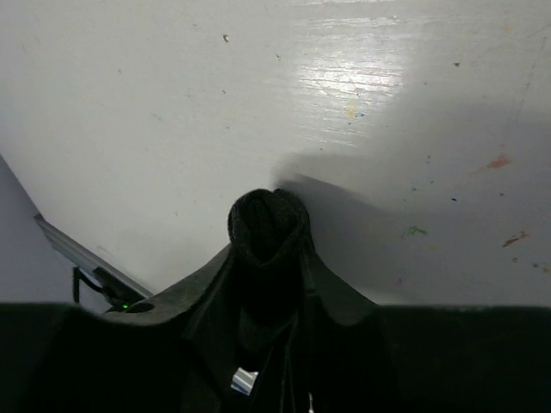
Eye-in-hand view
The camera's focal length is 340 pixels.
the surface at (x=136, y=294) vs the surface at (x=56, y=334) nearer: the surface at (x=56, y=334)
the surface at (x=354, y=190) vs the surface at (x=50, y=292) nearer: the surface at (x=354, y=190)
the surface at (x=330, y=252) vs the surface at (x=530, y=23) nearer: the surface at (x=530, y=23)
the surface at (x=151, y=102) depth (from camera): 18.0cm
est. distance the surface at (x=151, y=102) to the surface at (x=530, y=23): 16.4cm
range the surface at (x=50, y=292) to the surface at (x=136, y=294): 35.2cm
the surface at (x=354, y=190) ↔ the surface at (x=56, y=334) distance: 11.2cm
